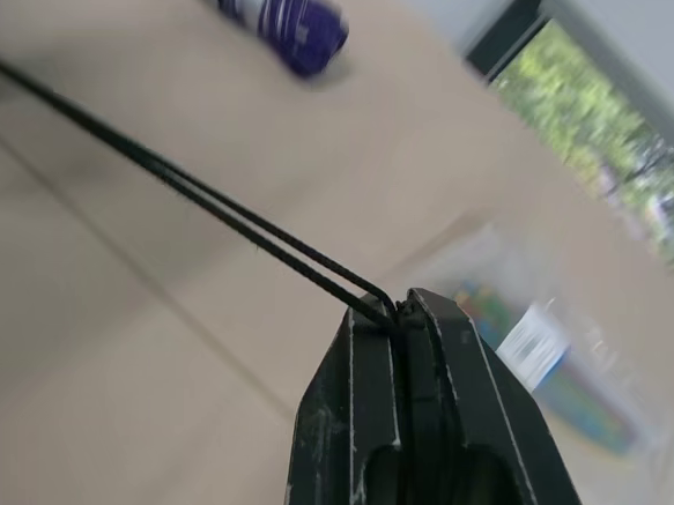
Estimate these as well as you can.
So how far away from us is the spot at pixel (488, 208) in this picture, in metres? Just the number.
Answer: 0.363
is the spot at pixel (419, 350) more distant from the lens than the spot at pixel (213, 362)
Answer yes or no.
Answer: no
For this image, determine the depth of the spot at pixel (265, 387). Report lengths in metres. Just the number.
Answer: 0.219
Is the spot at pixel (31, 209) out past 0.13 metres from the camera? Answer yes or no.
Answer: yes
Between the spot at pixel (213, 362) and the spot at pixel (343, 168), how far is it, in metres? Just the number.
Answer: 0.161
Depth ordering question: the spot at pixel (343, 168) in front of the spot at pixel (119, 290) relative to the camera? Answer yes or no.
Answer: no
